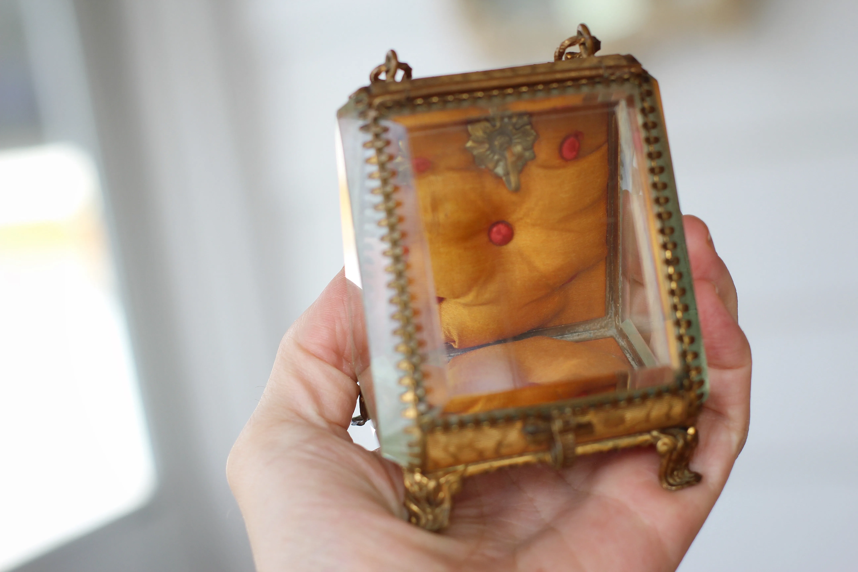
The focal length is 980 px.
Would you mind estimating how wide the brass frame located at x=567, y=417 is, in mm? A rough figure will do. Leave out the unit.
79
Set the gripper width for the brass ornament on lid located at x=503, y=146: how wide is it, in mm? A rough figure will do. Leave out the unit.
17
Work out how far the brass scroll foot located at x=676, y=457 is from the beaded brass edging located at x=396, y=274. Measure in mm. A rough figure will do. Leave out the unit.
68
